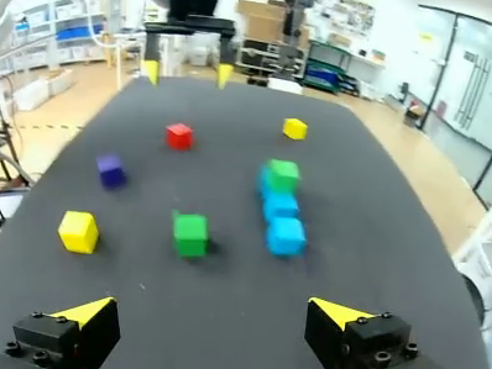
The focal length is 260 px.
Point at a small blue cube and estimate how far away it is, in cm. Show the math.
Position in the image: (286, 241)
Edges: (286, 217), (286, 254)
Span in pixels = 254 − 217 = 37 px
True span ≈ 4.1 cm
Distance = focal length × true span / span in pixels = 260 × 4.1 / 37 = 28.8 cm
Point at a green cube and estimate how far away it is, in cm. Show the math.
Position in the image: (190, 228)
Edges: (190, 215), (190, 256)
Span in pixels = 256 − 215 = 41 px
True span ≈ 4.2 cm
Distance = focal length × true span / span in pixels = 260 × 4.2 / 41 = 26.6 cm
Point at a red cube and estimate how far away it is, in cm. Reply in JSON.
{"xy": [179, 133], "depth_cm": 39.4}
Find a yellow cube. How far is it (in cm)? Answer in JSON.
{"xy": [78, 231], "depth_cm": 23.3}
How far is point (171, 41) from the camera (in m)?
2.323
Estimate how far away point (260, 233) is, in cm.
30.5
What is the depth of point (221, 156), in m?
0.414
